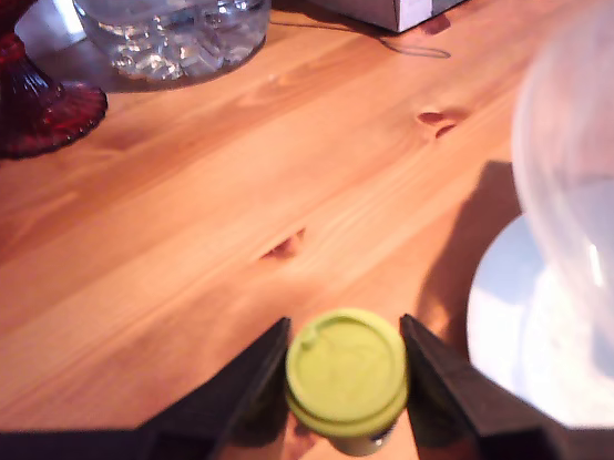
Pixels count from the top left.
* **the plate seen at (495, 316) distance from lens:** 20.4 cm
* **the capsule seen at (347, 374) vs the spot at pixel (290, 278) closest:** The capsule seen at (347, 374)
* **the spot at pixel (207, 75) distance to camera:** 39.8 cm
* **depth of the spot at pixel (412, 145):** 31.7 cm
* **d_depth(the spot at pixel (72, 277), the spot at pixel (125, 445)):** 21.2 cm
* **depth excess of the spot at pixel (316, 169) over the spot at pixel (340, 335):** 19.5 cm
